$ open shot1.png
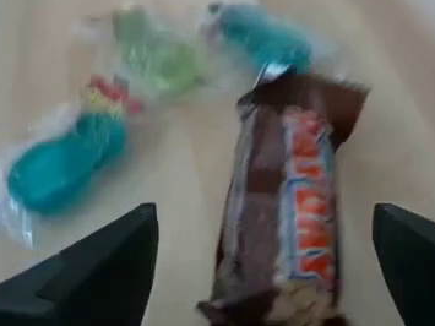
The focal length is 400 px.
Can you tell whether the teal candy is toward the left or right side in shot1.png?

Left

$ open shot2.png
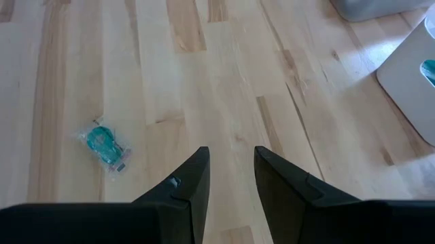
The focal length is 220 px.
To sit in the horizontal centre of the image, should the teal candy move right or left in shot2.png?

Right

